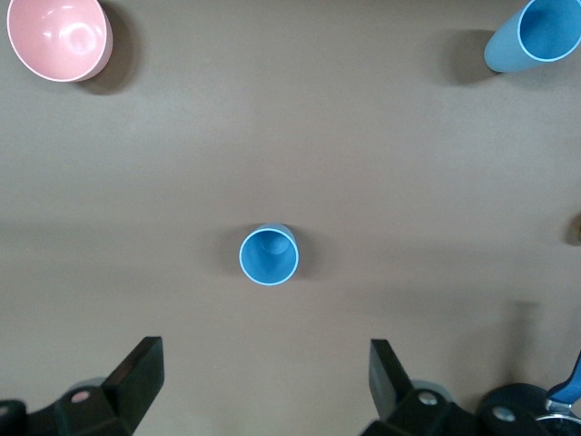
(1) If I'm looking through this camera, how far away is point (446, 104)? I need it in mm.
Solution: Estimated at 523mm.
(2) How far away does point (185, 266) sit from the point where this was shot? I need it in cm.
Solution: I'd estimate 58.0cm.
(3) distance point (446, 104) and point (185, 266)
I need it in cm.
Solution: It's about 48.2cm.
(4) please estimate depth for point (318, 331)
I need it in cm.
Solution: About 59.2cm from the camera.
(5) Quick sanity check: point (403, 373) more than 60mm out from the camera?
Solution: yes
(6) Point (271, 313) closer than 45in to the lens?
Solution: yes
